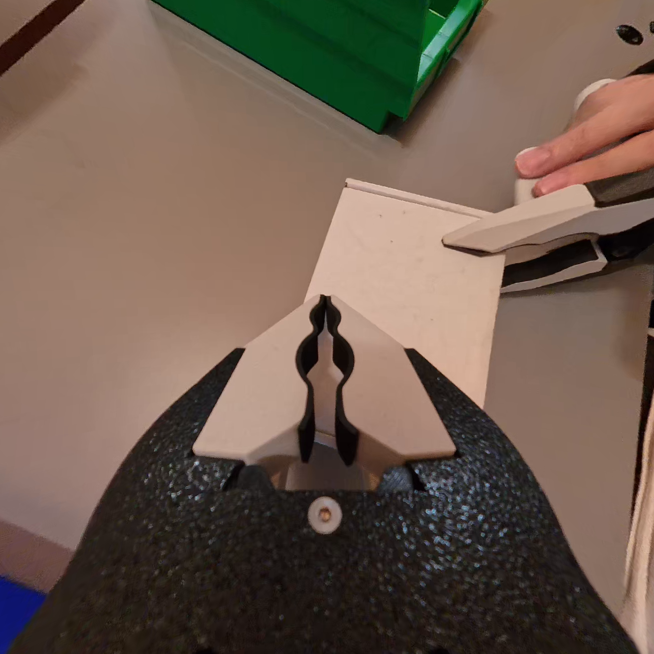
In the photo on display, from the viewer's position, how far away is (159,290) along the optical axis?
198 mm

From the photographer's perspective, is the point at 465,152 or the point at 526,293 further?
the point at 465,152

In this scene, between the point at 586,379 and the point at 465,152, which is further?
the point at 465,152

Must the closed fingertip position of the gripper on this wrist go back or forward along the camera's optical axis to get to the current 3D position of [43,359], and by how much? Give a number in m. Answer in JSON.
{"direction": "forward", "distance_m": 0.026}

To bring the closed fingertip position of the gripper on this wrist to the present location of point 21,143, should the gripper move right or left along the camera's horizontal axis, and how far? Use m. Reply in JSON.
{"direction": "left", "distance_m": 0.236}

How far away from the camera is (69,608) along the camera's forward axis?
0.042m

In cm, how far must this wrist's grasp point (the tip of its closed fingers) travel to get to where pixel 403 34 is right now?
18.5

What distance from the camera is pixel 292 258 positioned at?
0.216 m

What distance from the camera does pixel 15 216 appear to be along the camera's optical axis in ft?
0.651

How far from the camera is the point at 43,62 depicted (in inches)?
9.13

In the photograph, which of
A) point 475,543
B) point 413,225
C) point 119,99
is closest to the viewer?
point 475,543

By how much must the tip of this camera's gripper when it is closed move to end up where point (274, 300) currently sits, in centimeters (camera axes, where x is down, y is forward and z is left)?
(-0.6, 5.4, 4.0)

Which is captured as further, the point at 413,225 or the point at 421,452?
the point at 413,225

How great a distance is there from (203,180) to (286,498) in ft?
0.812

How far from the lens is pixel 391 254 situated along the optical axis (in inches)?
6.31

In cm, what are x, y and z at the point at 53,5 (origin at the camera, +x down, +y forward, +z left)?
(-28.9, 24.7, 24.6)

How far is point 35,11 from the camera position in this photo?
24.3 centimetres

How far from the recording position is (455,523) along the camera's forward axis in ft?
0.161

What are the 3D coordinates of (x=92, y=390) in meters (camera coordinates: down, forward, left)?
(0.041, 0.178, 0.152)

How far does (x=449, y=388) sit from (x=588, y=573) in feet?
0.742

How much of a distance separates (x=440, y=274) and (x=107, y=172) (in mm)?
260

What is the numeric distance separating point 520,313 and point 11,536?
370mm

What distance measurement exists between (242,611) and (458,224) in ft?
0.606

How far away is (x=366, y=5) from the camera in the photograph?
177 mm

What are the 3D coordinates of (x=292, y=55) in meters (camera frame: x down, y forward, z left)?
(-0.231, 0.234, 0.029)

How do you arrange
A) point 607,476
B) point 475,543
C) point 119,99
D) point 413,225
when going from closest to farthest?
1. point 475,543
2. point 413,225
3. point 607,476
4. point 119,99

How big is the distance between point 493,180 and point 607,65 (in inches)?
9.68
